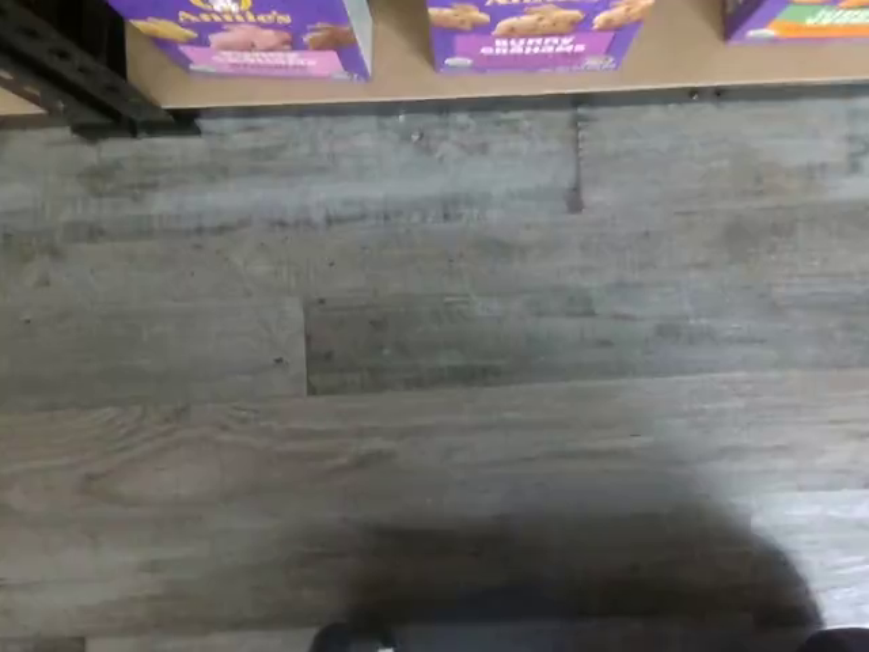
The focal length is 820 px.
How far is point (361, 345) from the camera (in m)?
0.696
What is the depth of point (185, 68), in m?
0.606
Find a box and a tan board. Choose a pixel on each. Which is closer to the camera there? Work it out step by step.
Box: pixel (478, 34), depth: about 54.3 cm
Tan board: pixel (676, 53), depth: about 62.3 cm
Comparison: 54.3 < 62.3
Closer to the camera: box
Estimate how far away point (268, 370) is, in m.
0.699
